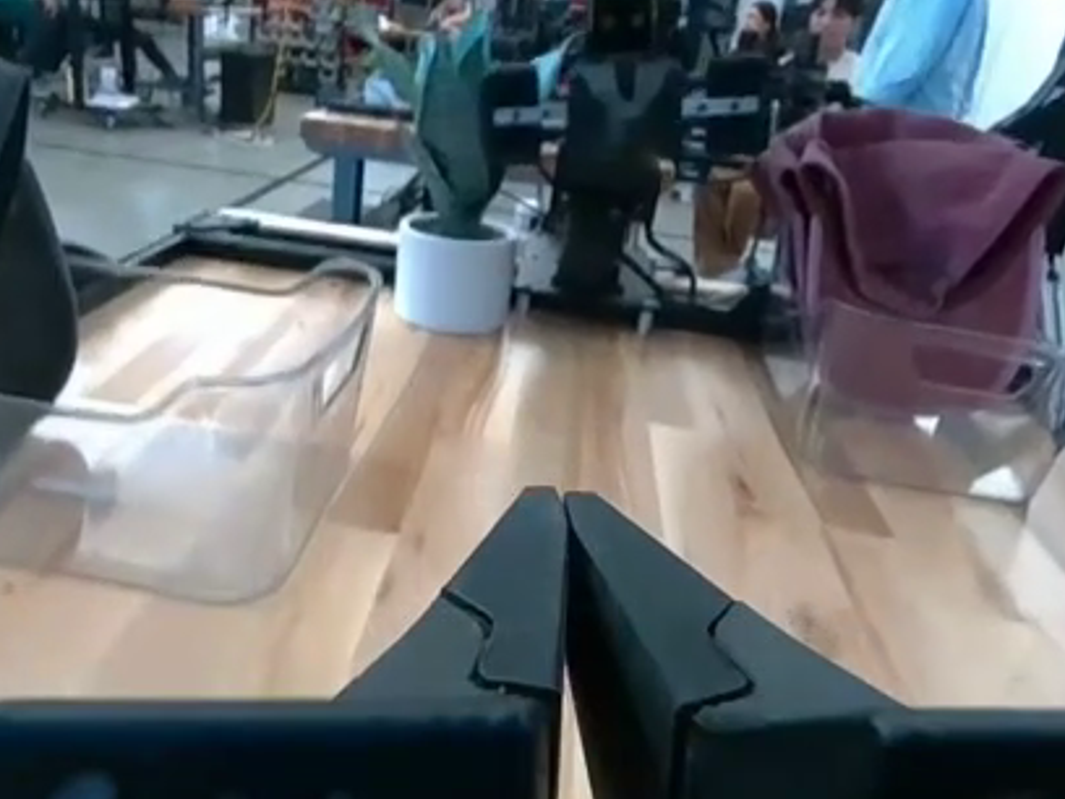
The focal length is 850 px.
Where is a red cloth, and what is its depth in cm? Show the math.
Pixel: (920, 199)
Opposite edges: (790, 236), (1040, 288)
Apparent span = √((1040 - 790)² + (288 - 236)²) = 255 px
True span ≈ 17.2 cm
Distance from the camera = focal length · true span / apparent span = 850 · 17.2 / 255 = 57.3 cm
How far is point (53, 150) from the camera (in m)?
3.67
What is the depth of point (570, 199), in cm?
71.0
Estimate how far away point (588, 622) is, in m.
0.08
